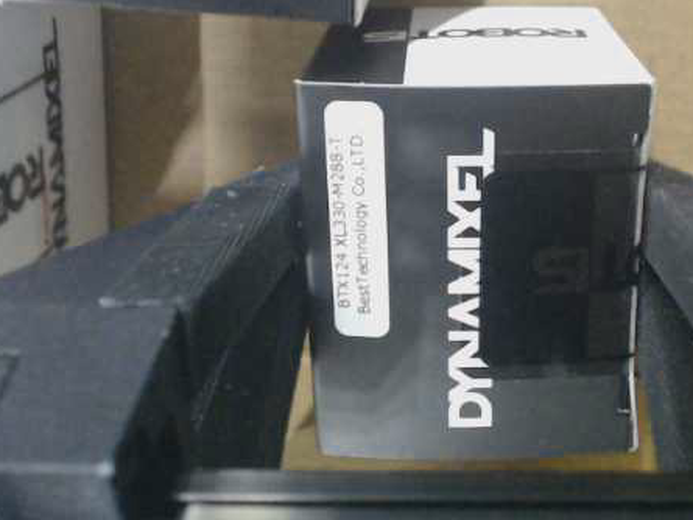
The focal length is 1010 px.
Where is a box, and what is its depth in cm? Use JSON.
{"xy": [475, 139], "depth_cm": 13.4}
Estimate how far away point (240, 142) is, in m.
0.189
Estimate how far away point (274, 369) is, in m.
0.133
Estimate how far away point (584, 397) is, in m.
0.148
